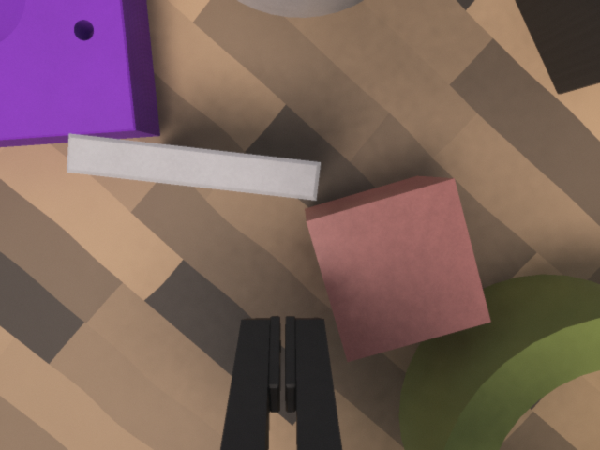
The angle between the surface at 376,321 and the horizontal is 0 degrees.
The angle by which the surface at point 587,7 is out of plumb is 0 degrees.
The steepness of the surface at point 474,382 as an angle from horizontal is 90 degrees.
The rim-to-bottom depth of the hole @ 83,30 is 1 cm.
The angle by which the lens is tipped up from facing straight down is 7 degrees.
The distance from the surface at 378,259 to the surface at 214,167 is 5 cm.
